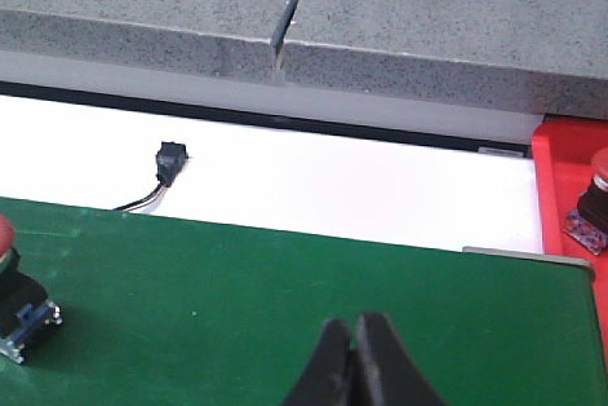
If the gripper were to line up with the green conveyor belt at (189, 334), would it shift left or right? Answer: left
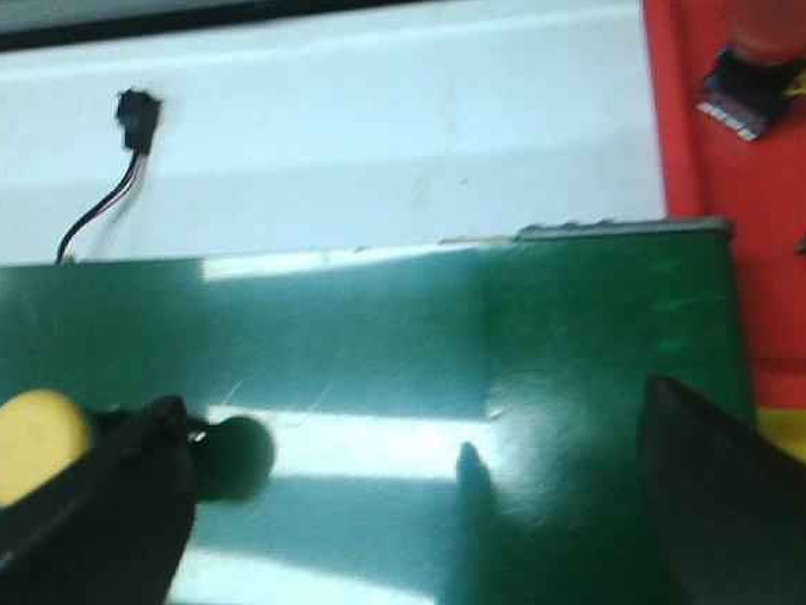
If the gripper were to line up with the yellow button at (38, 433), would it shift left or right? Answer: left
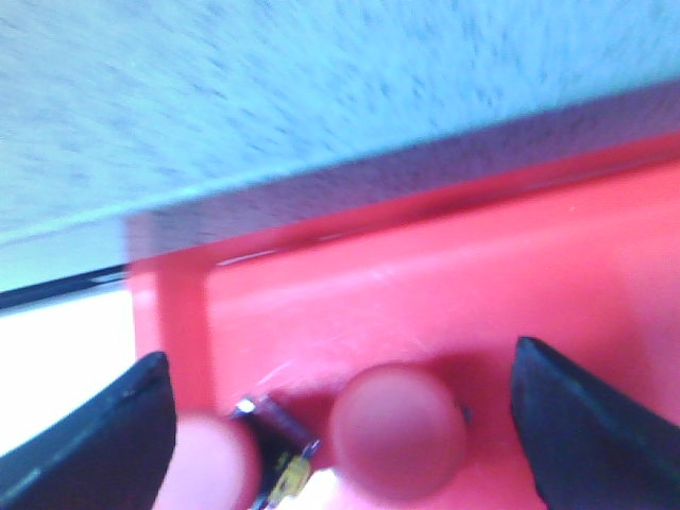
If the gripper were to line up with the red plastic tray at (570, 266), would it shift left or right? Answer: right
